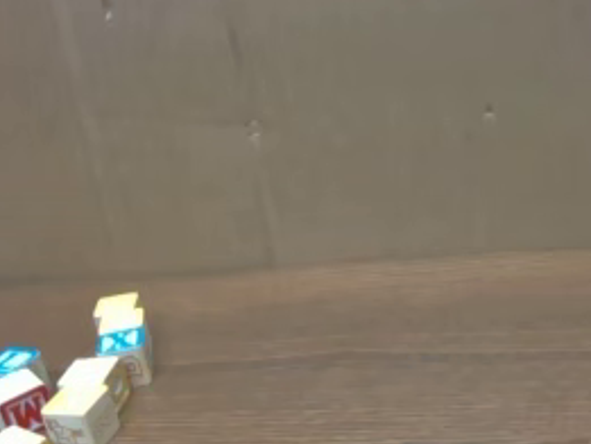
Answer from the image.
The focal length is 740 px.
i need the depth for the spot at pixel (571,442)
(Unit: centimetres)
36.9 centimeters
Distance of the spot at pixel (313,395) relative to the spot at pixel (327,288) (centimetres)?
15.8 centimeters
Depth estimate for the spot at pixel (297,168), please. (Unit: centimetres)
62.4 centimeters
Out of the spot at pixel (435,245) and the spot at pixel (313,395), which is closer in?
the spot at pixel (313,395)
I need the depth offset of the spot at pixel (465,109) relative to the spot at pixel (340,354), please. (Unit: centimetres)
7.8 centimeters
